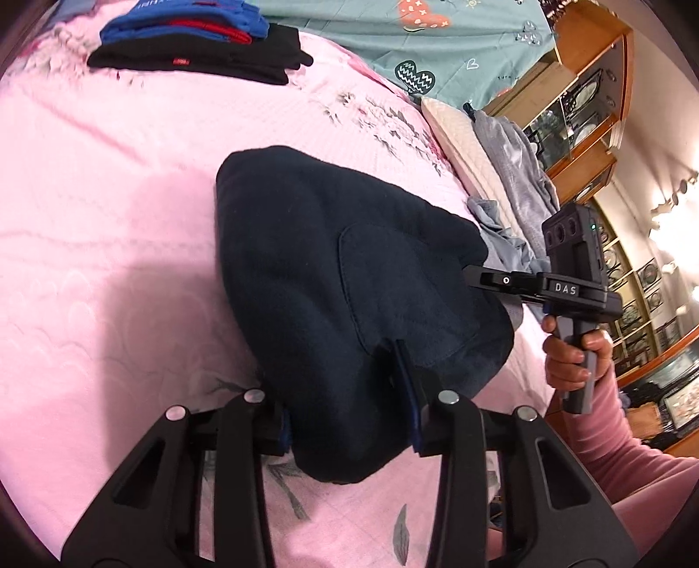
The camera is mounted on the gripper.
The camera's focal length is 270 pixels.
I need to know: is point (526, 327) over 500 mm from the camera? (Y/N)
N
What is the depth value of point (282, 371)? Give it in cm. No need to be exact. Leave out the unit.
9
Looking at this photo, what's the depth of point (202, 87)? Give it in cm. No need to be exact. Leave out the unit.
21
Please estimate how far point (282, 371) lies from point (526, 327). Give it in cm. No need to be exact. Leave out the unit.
41
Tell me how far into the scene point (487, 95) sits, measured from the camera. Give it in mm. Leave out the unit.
738
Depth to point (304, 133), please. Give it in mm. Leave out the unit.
275
